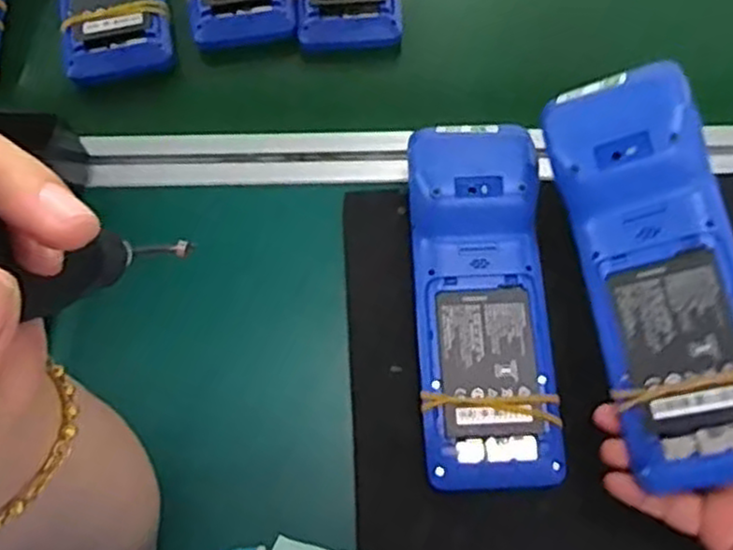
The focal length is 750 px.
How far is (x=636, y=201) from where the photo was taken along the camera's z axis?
1.351 feet

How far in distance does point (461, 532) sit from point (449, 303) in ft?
0.443

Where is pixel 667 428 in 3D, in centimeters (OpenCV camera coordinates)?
(15.7, 8.0, 39.1)

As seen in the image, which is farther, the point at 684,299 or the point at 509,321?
the point at 509,321

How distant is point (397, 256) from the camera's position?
0.498 m

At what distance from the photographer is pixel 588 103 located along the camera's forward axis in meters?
0.419

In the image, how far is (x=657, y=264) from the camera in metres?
0.409

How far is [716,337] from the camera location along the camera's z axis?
38.7 cm

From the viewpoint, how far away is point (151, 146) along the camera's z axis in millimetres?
552

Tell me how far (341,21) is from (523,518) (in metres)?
0.378

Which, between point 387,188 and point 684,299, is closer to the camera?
point 684,299

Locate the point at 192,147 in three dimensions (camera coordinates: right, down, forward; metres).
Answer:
(-0.129, -0.095, 0.555)

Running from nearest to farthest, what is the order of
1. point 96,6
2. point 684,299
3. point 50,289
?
point 50,289 < point 684,299 < point 96,6

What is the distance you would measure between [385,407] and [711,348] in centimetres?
18.9

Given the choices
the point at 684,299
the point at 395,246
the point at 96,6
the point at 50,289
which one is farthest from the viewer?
the point at 96,6

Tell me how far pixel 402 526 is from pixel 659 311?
7.55 inches

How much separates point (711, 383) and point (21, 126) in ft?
1.413

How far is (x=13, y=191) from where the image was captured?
0.163m

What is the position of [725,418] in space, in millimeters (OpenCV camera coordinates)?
(183, 73, 380)

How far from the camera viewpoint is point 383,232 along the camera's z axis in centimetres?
50.5

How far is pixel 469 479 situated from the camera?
0.432 meters

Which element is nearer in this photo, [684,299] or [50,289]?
[50,289]
